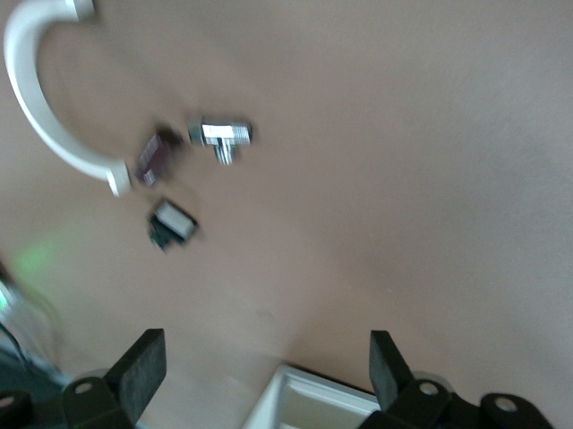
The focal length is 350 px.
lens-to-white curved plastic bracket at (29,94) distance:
341 mm
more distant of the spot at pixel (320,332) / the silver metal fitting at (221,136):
The spot at pixel (320,332)
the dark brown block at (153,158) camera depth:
340 mm
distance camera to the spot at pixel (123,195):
408 mm
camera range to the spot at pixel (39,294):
556 mm
